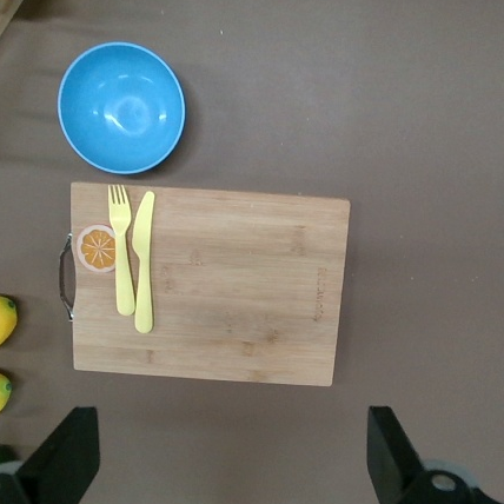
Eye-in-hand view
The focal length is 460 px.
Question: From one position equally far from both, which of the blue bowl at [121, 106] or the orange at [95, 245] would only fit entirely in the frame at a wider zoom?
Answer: the blue bowl

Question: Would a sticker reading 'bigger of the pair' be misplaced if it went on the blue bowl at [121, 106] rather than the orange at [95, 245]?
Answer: no

